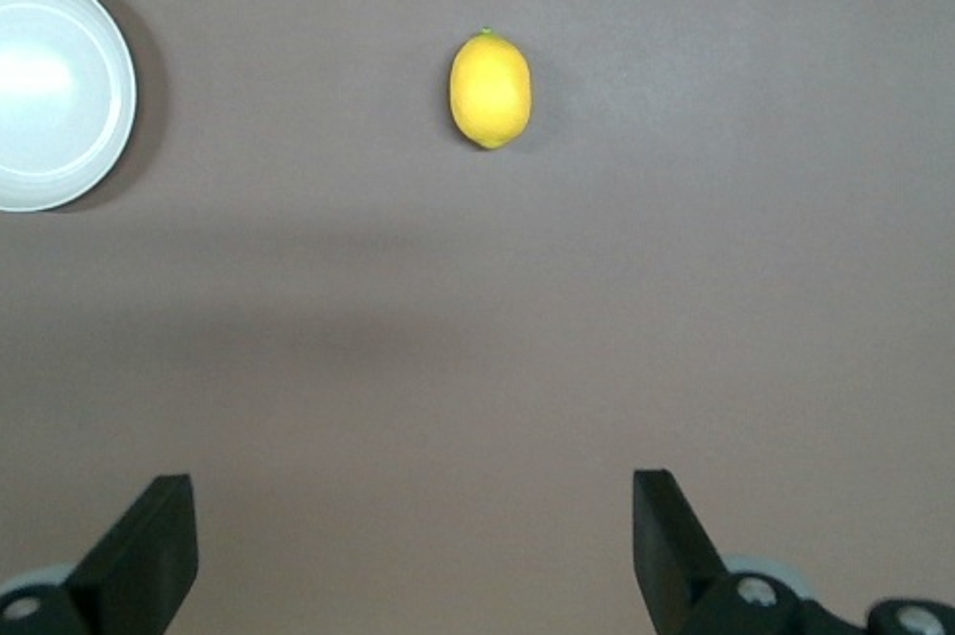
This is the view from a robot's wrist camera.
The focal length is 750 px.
Determine the physical width of the lemon. Answer: 6 cm
How long is the lemon in actual size? Answer: 9 cm
